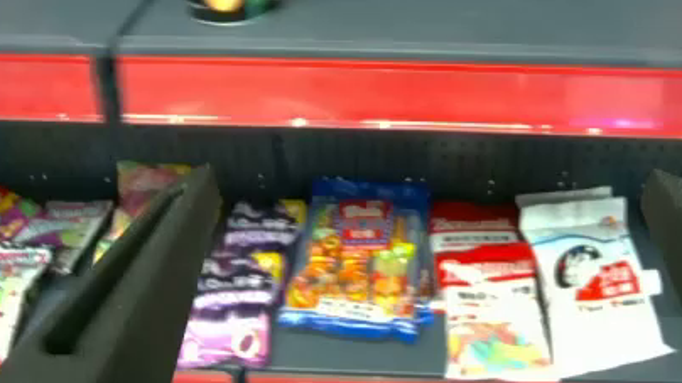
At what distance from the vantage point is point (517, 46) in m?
0.321

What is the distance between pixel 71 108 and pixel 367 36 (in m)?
0.187

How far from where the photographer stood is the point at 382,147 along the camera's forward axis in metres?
0.760

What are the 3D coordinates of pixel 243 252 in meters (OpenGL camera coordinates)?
(-0.125, -0.080, -0.735)

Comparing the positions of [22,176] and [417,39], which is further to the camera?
[22,176]

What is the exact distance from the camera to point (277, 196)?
82.5cm

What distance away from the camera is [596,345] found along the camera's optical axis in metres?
0.607

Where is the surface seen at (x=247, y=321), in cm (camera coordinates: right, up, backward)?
(-10.9, -15.3, -65.9)

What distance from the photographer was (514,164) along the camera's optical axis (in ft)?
2.475

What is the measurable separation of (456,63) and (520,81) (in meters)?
0.038

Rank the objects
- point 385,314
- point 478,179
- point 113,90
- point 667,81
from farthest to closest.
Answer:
1. point 478,179
2. point 385,314
3. point 113,90
4. point 667,81

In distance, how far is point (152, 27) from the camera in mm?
361

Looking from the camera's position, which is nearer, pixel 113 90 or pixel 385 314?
pixel 113 90

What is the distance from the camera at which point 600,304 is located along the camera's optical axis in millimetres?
624

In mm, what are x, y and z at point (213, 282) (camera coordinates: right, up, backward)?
(-158, -115, -705)

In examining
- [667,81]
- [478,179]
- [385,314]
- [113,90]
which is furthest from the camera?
[478,179]

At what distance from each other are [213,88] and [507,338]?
44.9 centimetres

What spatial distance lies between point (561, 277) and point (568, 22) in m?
0.387

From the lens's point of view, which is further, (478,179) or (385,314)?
(478,179)

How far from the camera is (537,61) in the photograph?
313mm

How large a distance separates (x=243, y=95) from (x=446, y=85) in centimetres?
12.0

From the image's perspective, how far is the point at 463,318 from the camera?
0.633 metres

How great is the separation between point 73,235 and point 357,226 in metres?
0.379
